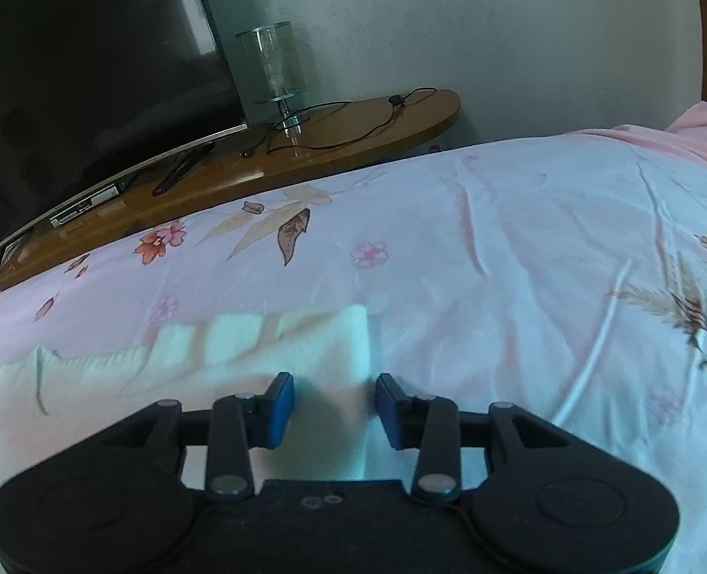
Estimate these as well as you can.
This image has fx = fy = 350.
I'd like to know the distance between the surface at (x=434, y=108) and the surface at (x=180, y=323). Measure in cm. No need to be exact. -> Approximately 74 cm.
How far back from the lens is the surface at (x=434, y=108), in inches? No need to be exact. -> Around 29 in.
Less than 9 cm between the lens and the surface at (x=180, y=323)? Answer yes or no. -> No.
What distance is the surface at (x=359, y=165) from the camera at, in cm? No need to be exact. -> The depth is 60 cm.
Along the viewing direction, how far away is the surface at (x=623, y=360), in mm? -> The camera is 138 mm from the surface at (x=623, y=360).
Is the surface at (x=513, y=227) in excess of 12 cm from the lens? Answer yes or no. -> Yes.
